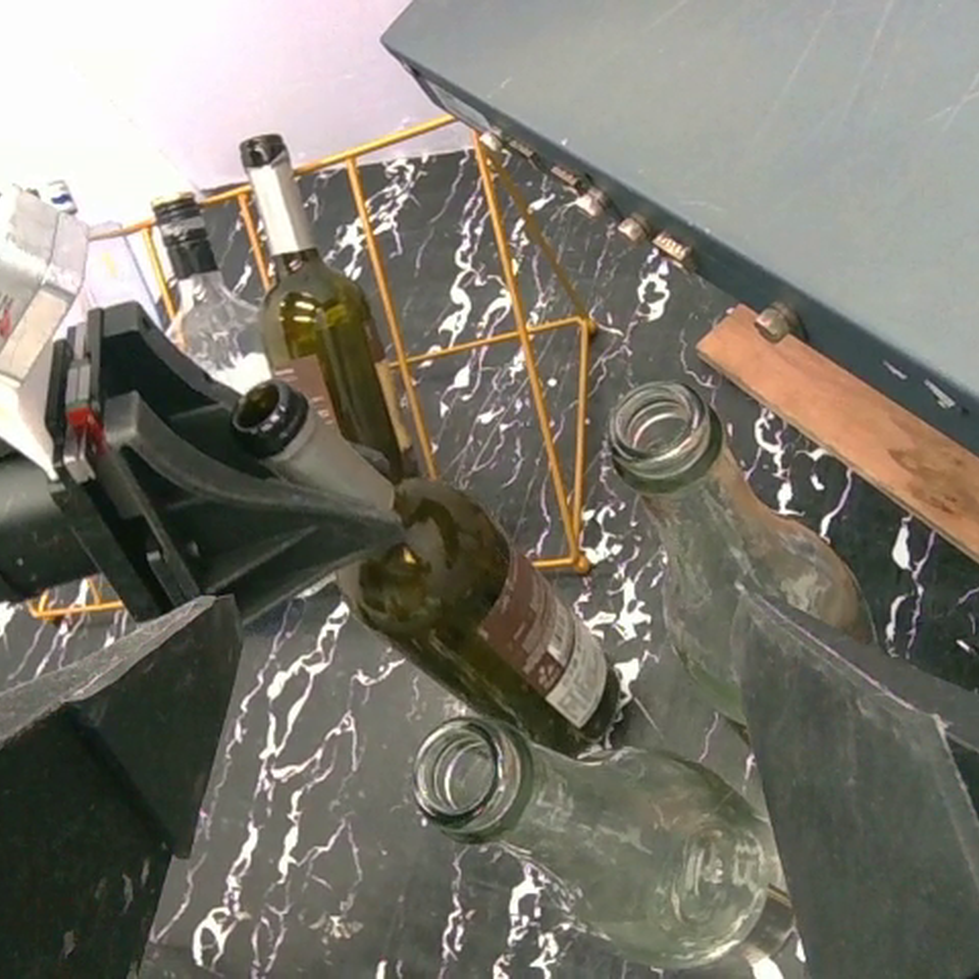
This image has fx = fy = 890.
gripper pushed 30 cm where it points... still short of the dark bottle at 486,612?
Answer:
No
